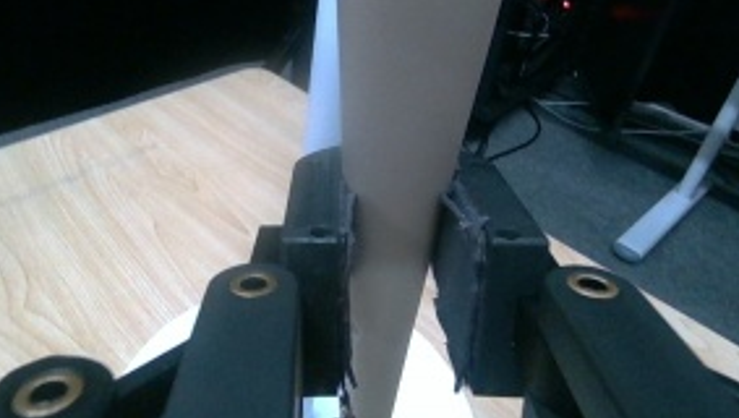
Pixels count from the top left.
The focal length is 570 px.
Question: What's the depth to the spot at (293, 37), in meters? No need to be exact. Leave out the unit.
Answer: 1.50

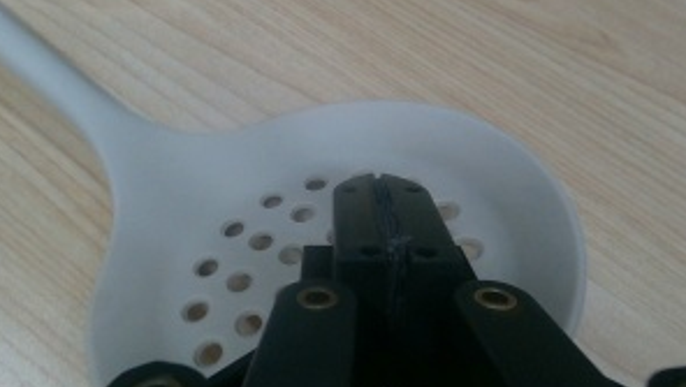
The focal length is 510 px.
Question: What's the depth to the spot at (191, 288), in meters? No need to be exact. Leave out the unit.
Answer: 0.11

